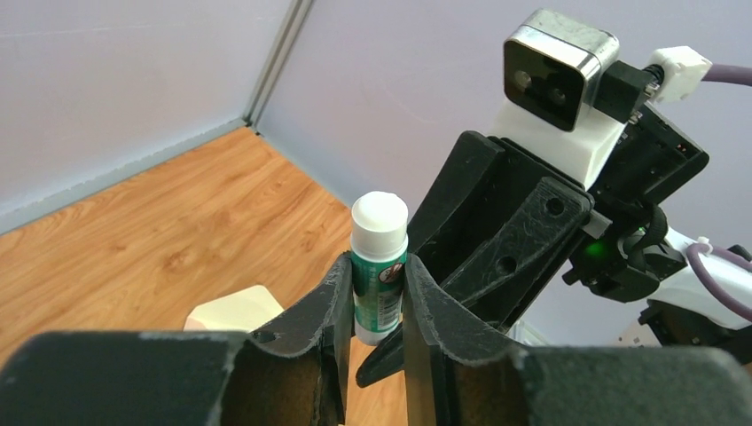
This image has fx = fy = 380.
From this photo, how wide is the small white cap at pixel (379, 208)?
Approximately 16 mm.
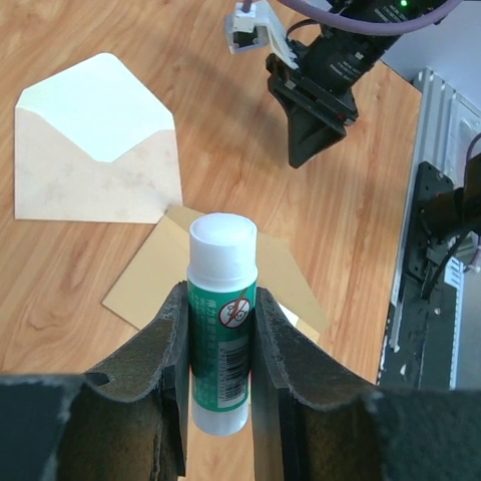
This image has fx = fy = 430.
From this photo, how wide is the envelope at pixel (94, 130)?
Approximately 160 mm.
